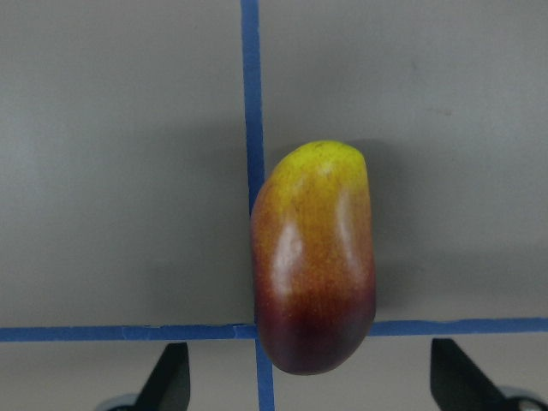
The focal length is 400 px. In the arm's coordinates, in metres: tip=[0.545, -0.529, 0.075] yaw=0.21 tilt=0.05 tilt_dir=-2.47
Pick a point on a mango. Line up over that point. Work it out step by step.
Mango: pixel (311, 214)
Where the gripper would land: (305, 323)
Error right in the image: about 0.004 m
Error up in the image: about 0.051 m
Image right, in the arm's axes = (cos(yaw), sin(yaw)) = (cos(0.21), sin(0.21)) = (0.978, 0.208)
Image up, in the arm's axes = (-sin(yaw), cos(yaw)) = (-0.208, 0.978)
Move = error right * image right + error up * image up = 0.004 * (0.978, 0.208) + 0.051 * (-0.208, 0.978) = (-0.007, 0.051) m
Goal = tip + move = (0.545, -0.529) + (-0.007, 0.051) = (0.538, -0.478) m
Distance to move = sqrt((-0.007)^2 + 0.051^2) = 0.051 m
Lined up before the move (within 0.02 m)? 0.051 >= 0.02, so no
